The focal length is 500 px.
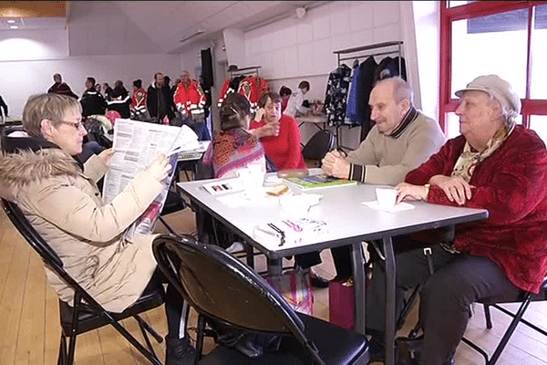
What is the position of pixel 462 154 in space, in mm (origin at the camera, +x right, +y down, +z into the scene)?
(725, -107, 1923)

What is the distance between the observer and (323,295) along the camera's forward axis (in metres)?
2.70

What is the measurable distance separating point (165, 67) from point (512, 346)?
198cm

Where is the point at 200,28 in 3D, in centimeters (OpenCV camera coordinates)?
(-7, -16, 51)

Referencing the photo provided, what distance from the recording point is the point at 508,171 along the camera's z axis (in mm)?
1631

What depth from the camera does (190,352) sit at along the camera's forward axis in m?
1.85

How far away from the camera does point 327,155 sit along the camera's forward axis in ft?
6.97

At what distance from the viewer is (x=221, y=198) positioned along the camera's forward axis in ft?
6.19

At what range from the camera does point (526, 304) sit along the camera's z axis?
67.1 inches

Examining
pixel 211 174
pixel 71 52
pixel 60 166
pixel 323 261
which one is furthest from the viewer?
pixel 323 261

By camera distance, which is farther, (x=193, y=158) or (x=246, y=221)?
(x=193, y=158)

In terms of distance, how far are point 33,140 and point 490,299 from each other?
158cm

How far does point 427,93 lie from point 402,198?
0.88 meters

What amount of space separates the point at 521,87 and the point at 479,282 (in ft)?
2.51

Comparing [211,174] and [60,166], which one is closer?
[60,166]

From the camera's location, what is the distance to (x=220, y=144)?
8.06 ft

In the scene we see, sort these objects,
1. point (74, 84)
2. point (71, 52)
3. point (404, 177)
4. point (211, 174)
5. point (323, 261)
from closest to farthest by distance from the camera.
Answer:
point (71, 52) < point (74, 84) < point (404, 177) < point (211, 174) < point (323, 261)

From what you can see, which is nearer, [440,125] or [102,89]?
[102,89]

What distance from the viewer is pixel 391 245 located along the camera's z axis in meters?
1.58

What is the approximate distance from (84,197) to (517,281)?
1.41m

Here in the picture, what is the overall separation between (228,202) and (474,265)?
0.88 m

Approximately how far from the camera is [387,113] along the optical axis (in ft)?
7.17

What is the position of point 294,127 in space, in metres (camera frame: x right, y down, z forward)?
(0.13, -0.34, 3.10)
